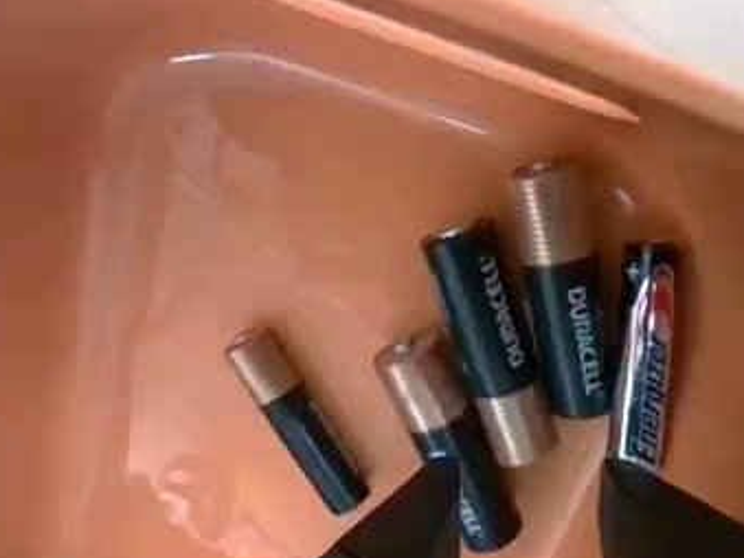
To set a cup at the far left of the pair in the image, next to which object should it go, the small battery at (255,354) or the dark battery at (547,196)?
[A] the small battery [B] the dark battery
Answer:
[A] the small battery
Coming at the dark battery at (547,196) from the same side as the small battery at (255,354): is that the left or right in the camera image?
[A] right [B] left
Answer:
[B] left
